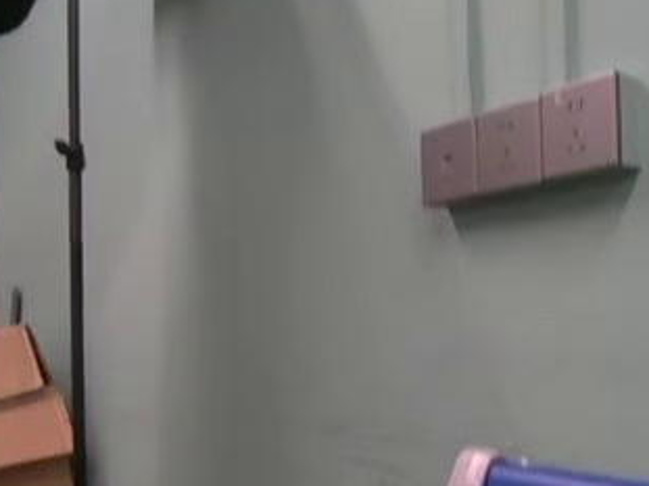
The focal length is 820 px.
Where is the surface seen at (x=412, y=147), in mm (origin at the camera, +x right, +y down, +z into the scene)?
(109, -116, 1038)

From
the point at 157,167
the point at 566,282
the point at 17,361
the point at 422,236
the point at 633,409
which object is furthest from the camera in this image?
the point at 17,361

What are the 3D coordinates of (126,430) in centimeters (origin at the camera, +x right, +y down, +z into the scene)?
(-43.0, 40.9, 175.8)

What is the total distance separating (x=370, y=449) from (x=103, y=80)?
116.9 cm

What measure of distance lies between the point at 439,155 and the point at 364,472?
0.438 metres

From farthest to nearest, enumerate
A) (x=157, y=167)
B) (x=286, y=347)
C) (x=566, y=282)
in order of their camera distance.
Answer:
(x=157, y=167)
(x=286, y=347)
(x=566, y=282)

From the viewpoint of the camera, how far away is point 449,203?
3.061 ft

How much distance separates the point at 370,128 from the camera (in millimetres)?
1111

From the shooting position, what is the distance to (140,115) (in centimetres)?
172.0

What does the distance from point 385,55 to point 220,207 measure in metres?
0.466

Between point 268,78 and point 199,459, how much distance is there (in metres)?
0.684

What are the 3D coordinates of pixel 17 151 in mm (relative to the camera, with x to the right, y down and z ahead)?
(-876, -256, 2426)

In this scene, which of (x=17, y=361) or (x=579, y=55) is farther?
(x=17, y=361)

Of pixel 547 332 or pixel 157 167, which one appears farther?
pixel 157 167

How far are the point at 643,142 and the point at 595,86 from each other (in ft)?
0.226

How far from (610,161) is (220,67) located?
847 millimetres

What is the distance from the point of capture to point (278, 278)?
127.7cm

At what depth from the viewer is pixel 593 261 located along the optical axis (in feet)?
2.659

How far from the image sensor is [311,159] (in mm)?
1219

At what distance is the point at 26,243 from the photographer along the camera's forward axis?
2356mm

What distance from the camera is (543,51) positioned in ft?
2.883

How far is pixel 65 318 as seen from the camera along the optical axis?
82.34 inches

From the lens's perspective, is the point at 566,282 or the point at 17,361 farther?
the point at 17,361
